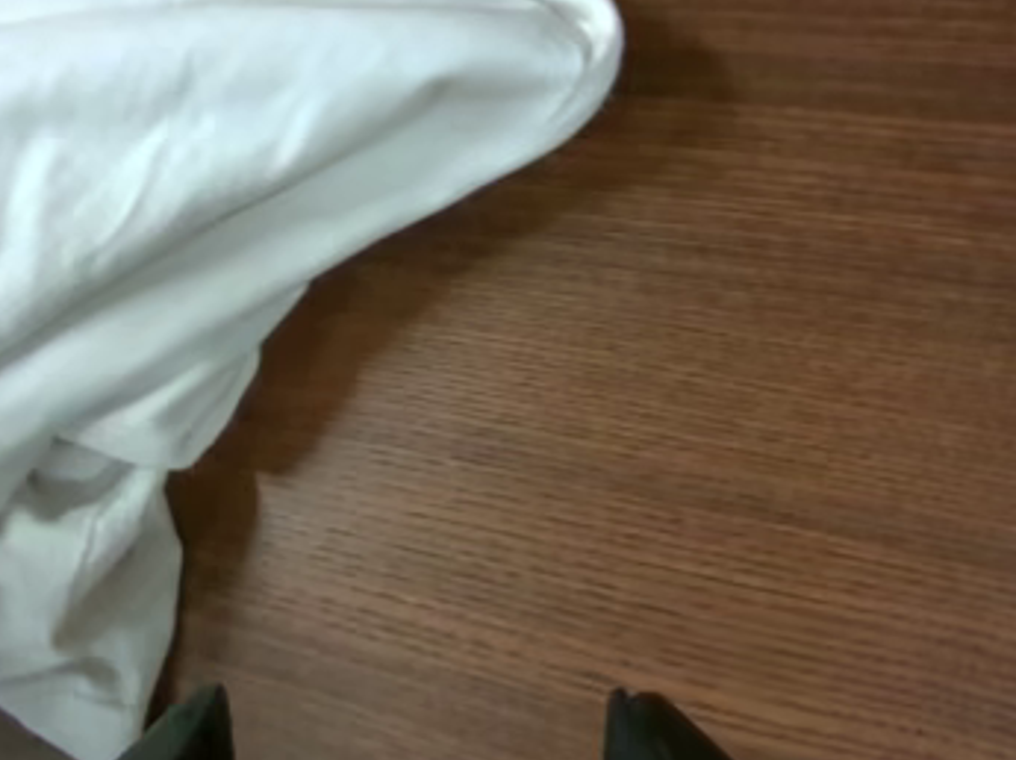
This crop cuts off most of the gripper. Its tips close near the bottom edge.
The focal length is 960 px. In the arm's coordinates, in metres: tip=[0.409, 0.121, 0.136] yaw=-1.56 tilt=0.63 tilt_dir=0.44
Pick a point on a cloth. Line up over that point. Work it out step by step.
Cloth: at (231, 60)
Going straight down, the gripper lands at: (617, 604)
Gap right in the image ~ -0.072 m
Gap up in the image ~ 0.118 m
Image right, in the arm's axes = (cos(yaw), sin(yaw)) = (cos(-1.56), sin(-1.56)) = (0.011, -1.000)
Image up, in the arm's axes = (-sin(yaw), cos(yaw)) = (1.000, 0.011)
Move = gap right * image right + gap up * image up = -0.072 * (0.011, -1.000) + 0.118 * (1.000, 0.011) = (0.117, 0.073) m
New position = tip + move = (0.409, 0.121) + (0.117, 0.073) = (0.526, 0.194) m
Distance to move = sqrt(0.117**2 + 0.073**2) = 0.138 m
Lined up before moving (within 0.02 m)? 0.138 >= 0.02, so no
